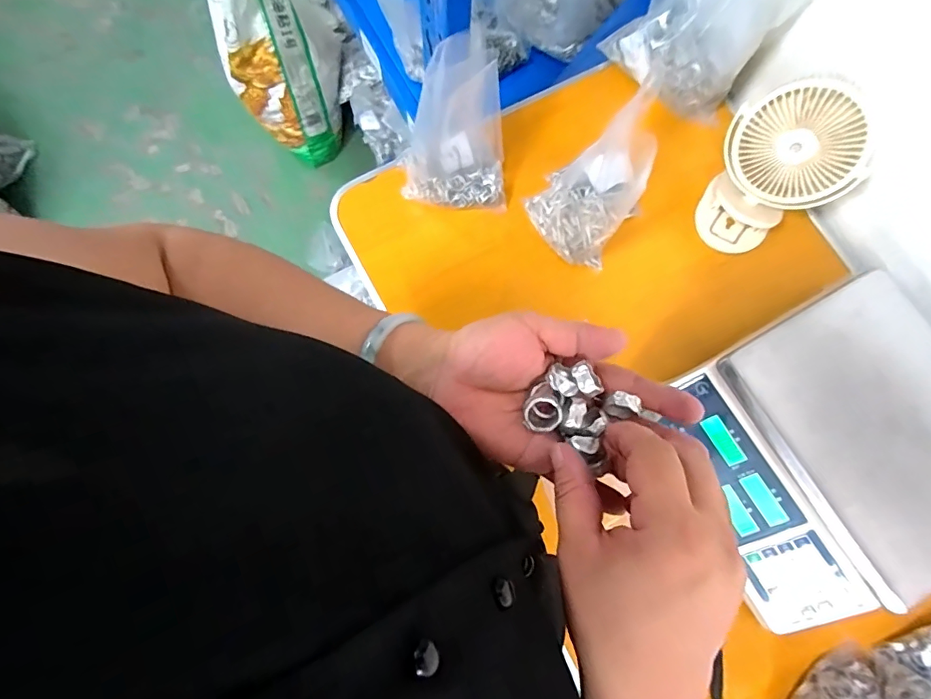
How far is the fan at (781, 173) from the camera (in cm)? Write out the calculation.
Endpoints: (694, 214), (867, 112)
Actual size ≈ 24.3 cm
Size in pixels = √((867 − 694)² + (214 − 112)²) = 201 px
Focal length ≈ 460 px
Depth = focal length × actual size / size in pixels = 460 × 24.3 / 201 = 55.6 cm
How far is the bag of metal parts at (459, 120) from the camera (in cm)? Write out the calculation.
Endpoints: (456, 33), (455, 207)
Actual size ≈ 21.7 cm
Size in pixels = √((456 − 455)² + (207 − 33)²) = 174 px
Depth = focal length × actual size / size in pixels = 460 × 21.7 / 174 = 57.4 cm
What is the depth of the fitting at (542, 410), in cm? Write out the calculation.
Endpoints: (543, 381), (543, 433)
Actual size ≈ 2.8 cm
Size in pixels = 433 − 381 = 52 px
Depth = focal length × actual size / size in pixels = 460 × 2.8 / 52 = 24.8 cm
